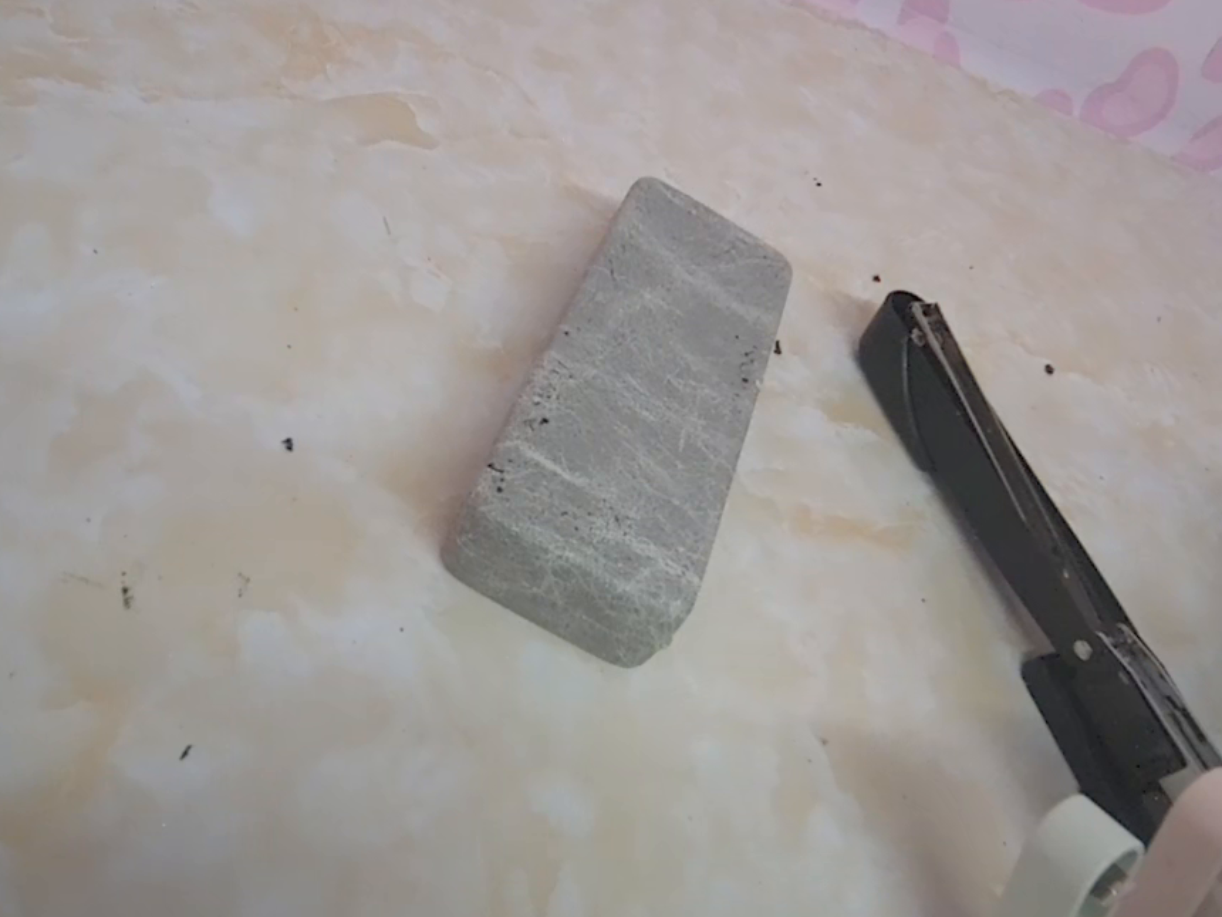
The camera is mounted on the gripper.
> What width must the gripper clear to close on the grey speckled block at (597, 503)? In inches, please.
About 2.5 in, judging by the image.
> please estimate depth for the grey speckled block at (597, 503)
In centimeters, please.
25.3 cm or so.
